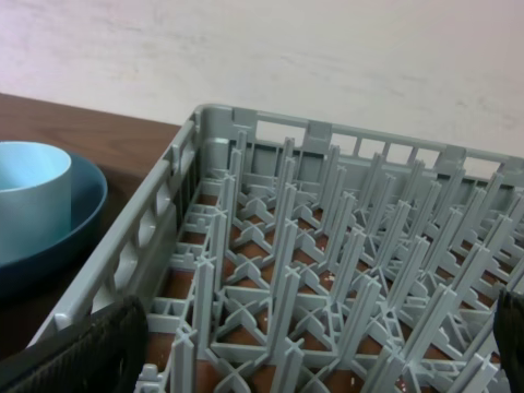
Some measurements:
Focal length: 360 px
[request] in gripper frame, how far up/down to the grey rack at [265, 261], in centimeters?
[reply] 12.5 centimeters down
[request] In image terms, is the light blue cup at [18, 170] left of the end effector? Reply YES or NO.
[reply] YES
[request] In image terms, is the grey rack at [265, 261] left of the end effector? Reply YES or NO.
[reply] YES
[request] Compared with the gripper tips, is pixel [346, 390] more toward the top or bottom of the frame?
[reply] bottom
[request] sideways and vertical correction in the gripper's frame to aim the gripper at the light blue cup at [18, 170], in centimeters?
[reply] 24.3 centimeters left and 3.1 centimeters down
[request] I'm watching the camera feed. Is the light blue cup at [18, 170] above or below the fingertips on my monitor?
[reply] above
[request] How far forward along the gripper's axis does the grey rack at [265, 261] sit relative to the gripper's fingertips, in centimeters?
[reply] ~20.7 centimeters
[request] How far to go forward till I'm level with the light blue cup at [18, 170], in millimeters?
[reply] ~197 millimeters
